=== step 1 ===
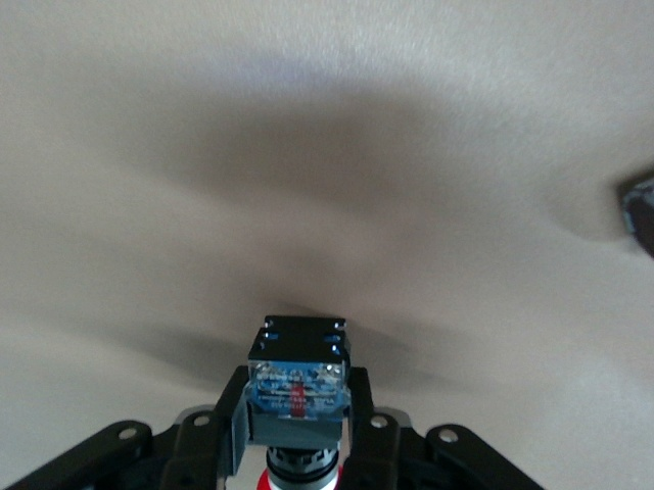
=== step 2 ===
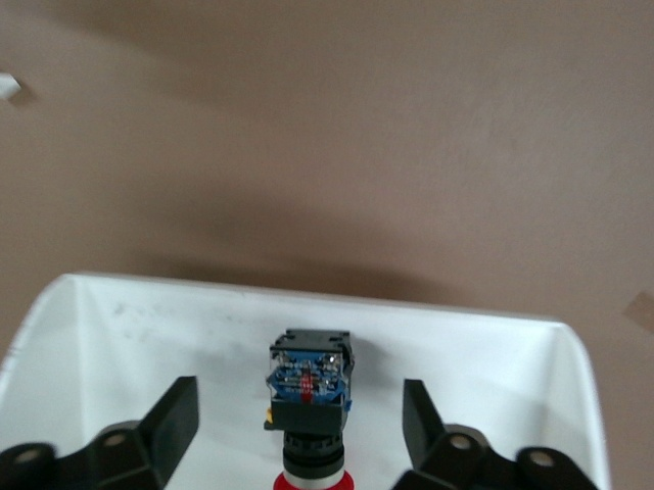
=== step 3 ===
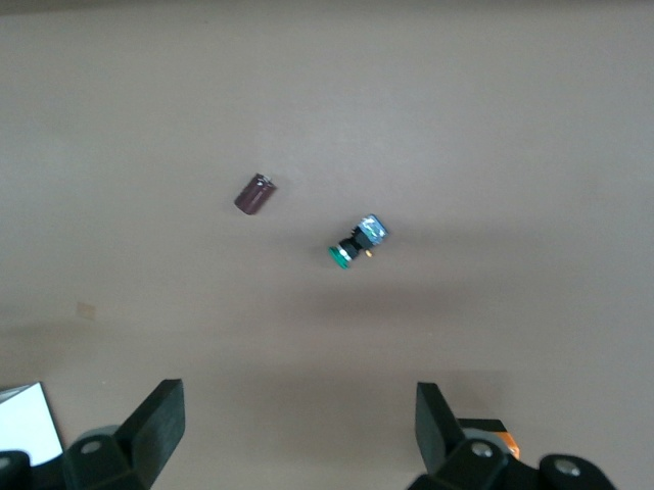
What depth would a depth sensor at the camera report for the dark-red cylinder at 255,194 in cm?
53 centimeters
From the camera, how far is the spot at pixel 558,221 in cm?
52 centimeters
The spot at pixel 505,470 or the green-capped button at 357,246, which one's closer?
the spot at pixel 505,470
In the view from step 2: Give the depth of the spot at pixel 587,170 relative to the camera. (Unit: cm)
30 centimeters
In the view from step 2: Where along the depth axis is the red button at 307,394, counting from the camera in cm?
18 centimeters
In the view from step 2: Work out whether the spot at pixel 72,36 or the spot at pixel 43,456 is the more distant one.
the spot at pixel 72,36
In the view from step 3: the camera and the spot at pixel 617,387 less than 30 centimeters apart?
no
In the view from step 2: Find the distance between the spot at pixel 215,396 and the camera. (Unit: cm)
23 centimeters
